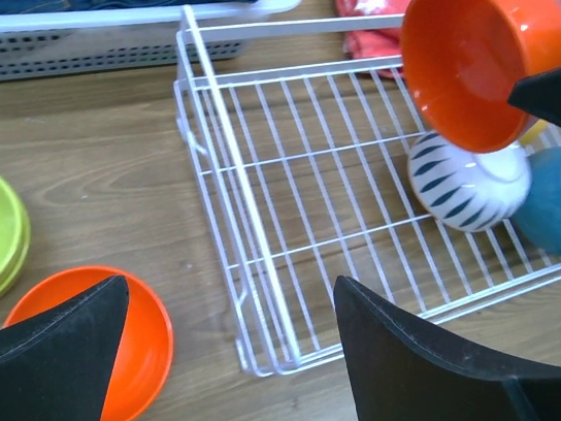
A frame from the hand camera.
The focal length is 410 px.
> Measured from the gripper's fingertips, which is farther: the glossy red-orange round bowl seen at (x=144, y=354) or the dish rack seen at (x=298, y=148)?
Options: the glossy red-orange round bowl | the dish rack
the dish rack
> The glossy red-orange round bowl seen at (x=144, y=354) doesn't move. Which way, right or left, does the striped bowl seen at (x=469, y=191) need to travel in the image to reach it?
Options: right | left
left
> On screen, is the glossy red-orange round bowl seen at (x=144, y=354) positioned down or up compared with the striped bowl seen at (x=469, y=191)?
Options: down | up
down
